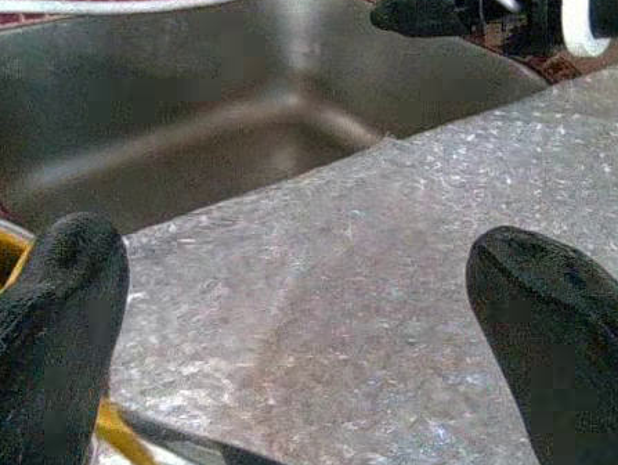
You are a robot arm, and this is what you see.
Q: How far off is the point at 282,115 from whoever took this picture?
A: The point at 282,115 sits about 621 millimeters away.
Q: How far apart, point to point, are the point at 224,248 and the point at 292,295?
A: I'd say 30 millimeters.
Q: How far off is the point at 2,58 from the point at 154,292?
A: Roughly 339 millimeters.
Q: Which one is closer to the lens, the point at 2,58 or the point at 154,292, in this image?
A: Should be the point at 154,292.
Q: Tell me if the point at 532,334 is beyond 190 millimeters from the camera. Answer yes or no.
A: No
Q: Quick one: depth of the point at 122,198?
A: 491 millimeters from the camera.
